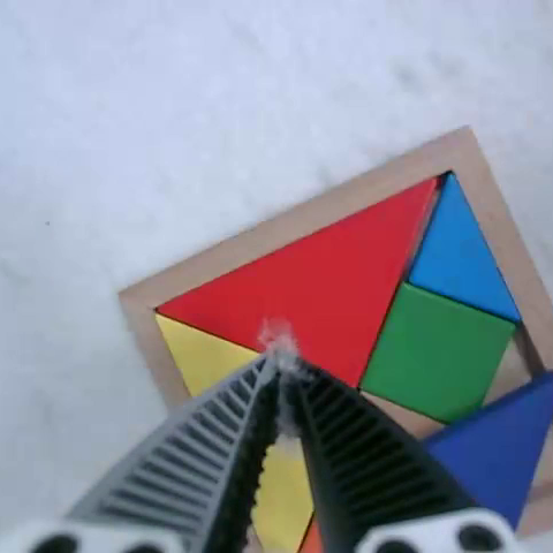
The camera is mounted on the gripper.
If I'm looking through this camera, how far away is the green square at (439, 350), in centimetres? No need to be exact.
15 cm

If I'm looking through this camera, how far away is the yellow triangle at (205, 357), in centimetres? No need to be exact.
16 cm

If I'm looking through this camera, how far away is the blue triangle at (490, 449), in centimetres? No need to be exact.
15 cm

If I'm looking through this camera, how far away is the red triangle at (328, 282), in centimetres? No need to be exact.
16 cm

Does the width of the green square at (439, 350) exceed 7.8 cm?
No

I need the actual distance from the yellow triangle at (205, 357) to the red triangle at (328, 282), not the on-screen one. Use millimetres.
46 mm

